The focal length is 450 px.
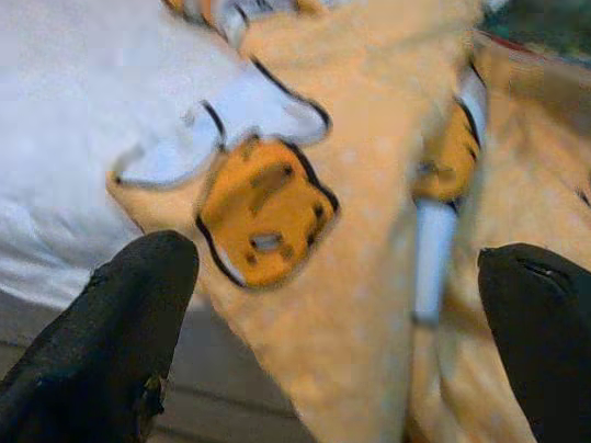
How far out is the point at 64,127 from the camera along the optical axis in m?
0.554

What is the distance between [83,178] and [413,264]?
1.195 ft

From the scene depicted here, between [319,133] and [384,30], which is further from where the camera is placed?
[384,30]

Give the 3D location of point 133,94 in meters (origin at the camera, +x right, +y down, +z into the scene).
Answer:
(-0.206, -0.161, 0.574)

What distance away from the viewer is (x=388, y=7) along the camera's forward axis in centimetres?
45.5

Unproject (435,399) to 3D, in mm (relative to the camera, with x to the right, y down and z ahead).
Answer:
(92, 117, 291)

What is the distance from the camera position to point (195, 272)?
105mm

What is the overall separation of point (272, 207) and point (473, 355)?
0.175 metres

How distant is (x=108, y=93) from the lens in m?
0.593

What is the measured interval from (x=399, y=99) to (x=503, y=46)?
3.60 inches

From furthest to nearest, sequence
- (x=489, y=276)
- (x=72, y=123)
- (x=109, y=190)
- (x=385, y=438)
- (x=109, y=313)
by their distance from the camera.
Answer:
(x=72, y=123), (x=109, y=190), (x=385, y=438), (x=489, y=276), (x=109, y=313)

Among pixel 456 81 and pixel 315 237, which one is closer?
pixel 315 237

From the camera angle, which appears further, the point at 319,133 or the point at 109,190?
the point at 109,190

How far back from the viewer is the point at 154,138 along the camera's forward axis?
48.5cm

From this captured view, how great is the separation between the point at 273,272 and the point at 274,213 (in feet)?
0.144

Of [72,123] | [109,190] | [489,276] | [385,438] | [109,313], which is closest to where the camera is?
[109,313]

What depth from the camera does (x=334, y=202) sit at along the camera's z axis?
12.31 inches

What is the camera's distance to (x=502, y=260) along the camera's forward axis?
3.60 inches

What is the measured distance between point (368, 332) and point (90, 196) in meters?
0.324

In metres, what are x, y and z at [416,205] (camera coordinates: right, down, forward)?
(0.083, -0.011, 0.306)

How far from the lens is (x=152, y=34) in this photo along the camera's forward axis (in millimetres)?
706

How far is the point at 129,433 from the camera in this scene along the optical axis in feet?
0.228

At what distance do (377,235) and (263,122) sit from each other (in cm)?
16.6
